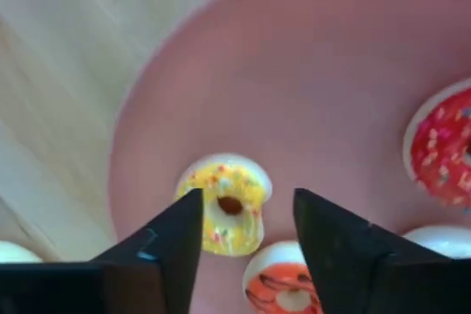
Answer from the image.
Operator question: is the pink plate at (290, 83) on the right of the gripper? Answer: Yes.
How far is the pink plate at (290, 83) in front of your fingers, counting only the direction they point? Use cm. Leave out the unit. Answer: 3.4
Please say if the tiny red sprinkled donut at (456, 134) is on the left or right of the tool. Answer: right
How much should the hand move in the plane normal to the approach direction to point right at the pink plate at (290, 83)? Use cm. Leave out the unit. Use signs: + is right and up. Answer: (1.7, 4.2)
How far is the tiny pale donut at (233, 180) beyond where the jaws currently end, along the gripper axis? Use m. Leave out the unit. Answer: 0.023
